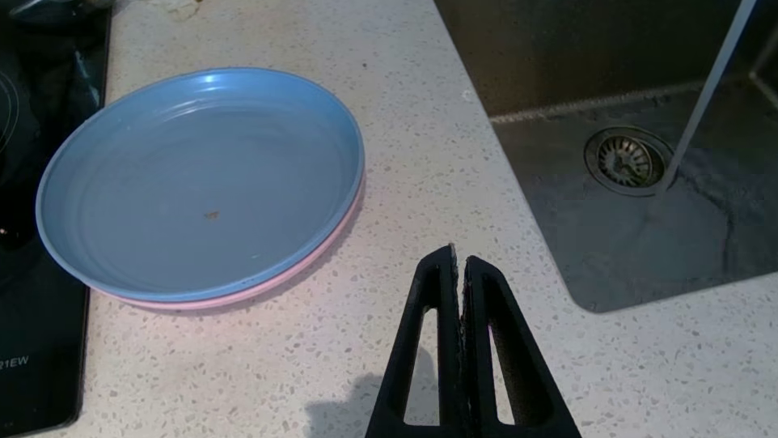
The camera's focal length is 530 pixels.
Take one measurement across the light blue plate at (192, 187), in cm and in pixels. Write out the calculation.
Physical size ~ 19.0 cm
Edge pixels: (38, 227), (363, 145)
Size in pixels = sqrt((363 - 38)**2 + (227 - 145)**2) = 335 px
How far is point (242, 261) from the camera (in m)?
0.303
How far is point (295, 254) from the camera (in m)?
0.282
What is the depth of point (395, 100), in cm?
40.1
